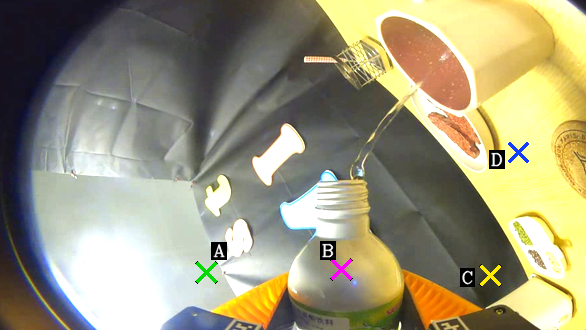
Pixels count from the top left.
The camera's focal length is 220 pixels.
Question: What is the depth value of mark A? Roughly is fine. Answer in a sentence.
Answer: Looking through the camera, mark A is about 1.20 metres away.

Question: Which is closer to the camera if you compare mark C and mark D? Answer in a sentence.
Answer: The nearer to the camera, of mark C and mark D, is mark D.

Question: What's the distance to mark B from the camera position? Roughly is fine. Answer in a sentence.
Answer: Mark B sits 0.08 metres from the camera.

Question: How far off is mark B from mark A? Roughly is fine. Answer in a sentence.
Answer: As the crow flies, mark A to mark B is 1.47 metres.

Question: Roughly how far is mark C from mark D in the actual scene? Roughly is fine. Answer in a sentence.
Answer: The straight-line distance between mark C and mark D is 0.51 metres.

